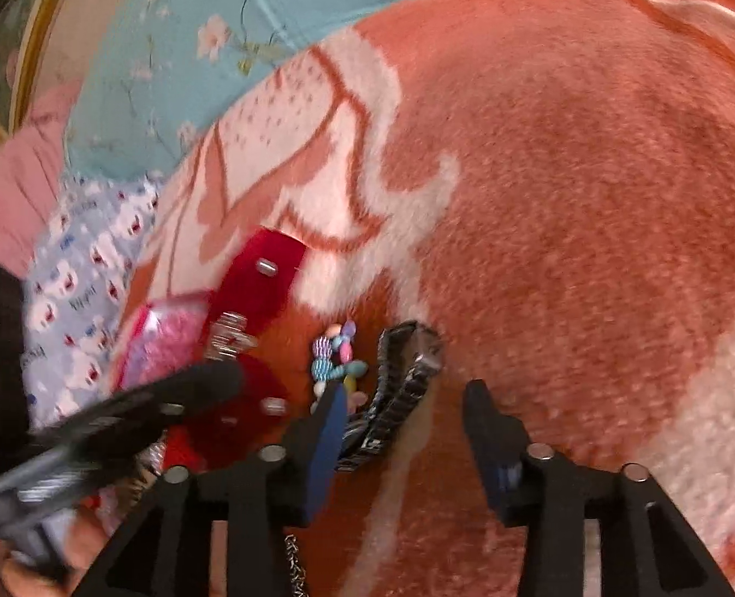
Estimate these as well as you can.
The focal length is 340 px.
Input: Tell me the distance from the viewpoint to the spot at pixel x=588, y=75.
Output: about 133 millimetres
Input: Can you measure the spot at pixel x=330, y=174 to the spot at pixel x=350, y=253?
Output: about 91 millimetres
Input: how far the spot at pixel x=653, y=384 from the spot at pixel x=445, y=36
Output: about 305 millimetres
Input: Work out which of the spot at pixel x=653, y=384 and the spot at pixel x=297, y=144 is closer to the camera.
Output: the spot at pixel x=653, y=384
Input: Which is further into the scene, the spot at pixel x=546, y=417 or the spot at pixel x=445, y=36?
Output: the spot at pixel x=445, y=36
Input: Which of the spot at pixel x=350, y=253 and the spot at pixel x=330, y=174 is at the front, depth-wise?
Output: the spot at pixel x=350, y=253
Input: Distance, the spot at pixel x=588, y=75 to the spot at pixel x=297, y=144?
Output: about 264 millimetres
